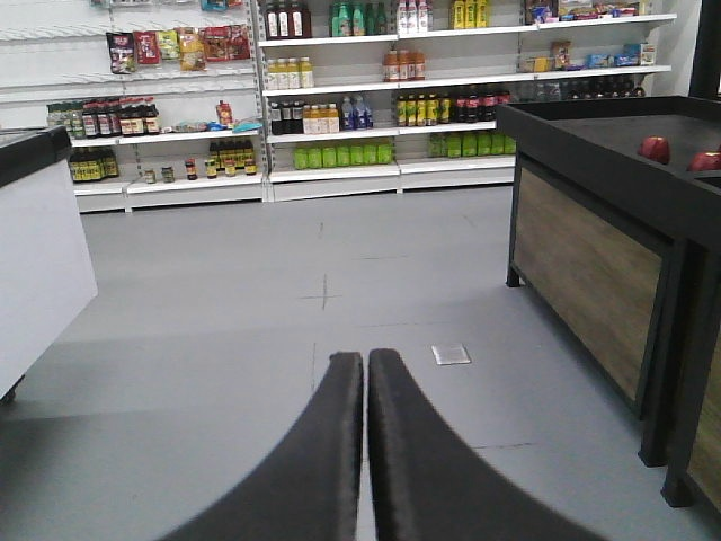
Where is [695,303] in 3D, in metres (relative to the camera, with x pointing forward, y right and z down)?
(1.200, 0.726, 0.109)

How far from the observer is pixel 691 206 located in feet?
3.43

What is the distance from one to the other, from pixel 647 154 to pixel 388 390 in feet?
4.80

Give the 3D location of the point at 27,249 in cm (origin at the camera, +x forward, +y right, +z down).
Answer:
(138.2, -80.7, -0.8)

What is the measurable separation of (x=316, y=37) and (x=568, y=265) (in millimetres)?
2790

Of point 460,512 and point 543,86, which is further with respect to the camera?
point 543,86

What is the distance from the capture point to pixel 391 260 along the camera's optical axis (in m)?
2.75

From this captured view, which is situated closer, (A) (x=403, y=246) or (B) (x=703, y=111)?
(B) (x=703, y=111)

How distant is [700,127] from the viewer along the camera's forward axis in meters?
1.90

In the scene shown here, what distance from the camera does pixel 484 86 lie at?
395.2 centimetres

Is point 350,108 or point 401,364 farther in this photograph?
point 350,108

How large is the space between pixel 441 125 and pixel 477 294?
6.051ft

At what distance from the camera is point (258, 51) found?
3.91 m

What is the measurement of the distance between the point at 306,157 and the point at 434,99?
0.97 metres

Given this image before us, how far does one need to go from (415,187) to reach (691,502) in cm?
285.3

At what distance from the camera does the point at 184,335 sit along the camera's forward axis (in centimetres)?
215.4

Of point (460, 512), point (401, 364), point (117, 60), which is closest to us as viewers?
point (460, 512)

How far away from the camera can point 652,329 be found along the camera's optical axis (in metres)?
1.32

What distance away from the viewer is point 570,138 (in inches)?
59.66

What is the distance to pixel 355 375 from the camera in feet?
0.34

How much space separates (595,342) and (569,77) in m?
2.64

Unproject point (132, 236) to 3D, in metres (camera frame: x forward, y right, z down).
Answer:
(3.341, -1.336, -0.100)

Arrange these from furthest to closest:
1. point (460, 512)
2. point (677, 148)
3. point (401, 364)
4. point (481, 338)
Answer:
1. point (481, 338)
2. point (677, 148)
3. point (401, 364)
4. point (460, 512)
